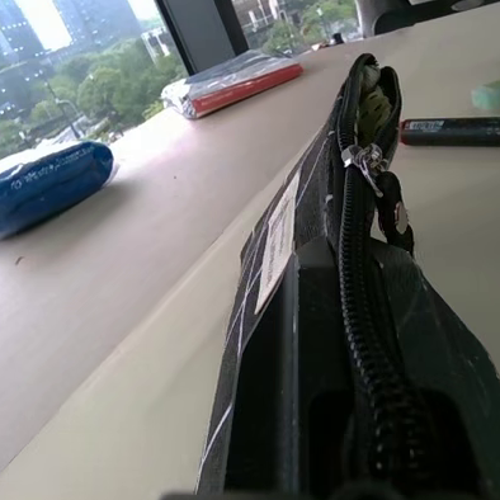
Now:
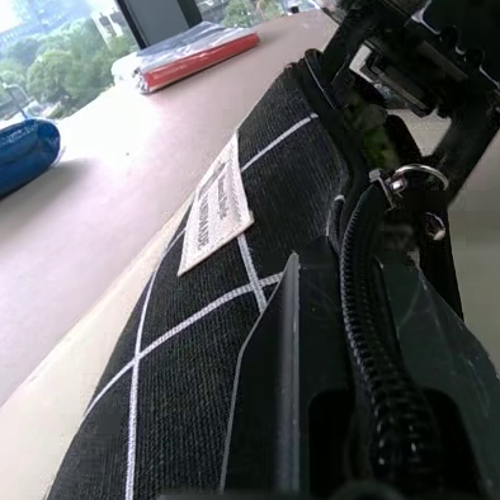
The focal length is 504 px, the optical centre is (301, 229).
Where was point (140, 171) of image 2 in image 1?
[186, 195]
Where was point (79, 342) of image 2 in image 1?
[129, 354]
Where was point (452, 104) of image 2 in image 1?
moved
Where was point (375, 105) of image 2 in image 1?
moved
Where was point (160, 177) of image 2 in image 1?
[205, 201]
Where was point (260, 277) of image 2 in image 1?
hidden
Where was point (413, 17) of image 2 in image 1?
moved
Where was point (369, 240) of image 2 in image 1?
on the gripper
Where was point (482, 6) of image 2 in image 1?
moved
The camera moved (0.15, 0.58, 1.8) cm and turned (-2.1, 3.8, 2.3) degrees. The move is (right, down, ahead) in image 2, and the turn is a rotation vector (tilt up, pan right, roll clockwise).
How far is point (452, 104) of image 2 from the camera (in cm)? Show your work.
Match in image 1: it moved, so can't triangulate
Estimated depth: about 16.2 cm
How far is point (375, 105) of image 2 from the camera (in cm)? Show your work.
Match in image 1: it moved, so can't triangulate
Estimated depth: about 15.7 cm
